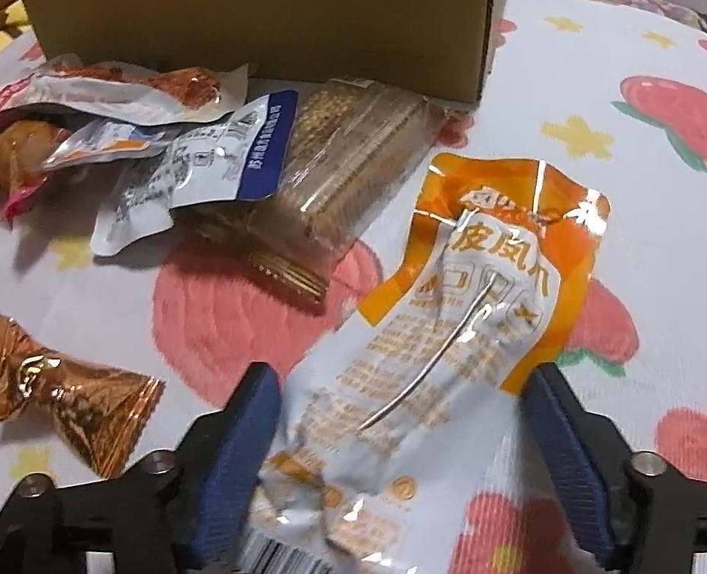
Give an estimate of the distance between the long orange-and-white pouch near 459,334 and the bow-shaped orange candy near 63,393.
a. 0.055 m b. 0.115 m c. 0.027 m
b.
What's the depth to the bow-shaped orange candy near 63,393?
a. 0.116 m b. 0.224 m
a.
Is the point at 586,496 nearer the camera than the long orange-and-white pouch near 459,334 is?
a. Yes b. No
a.
Would the point at 74,113 be farther from the viewpoint than the point at 247,399?
a. No b. Yes
b.
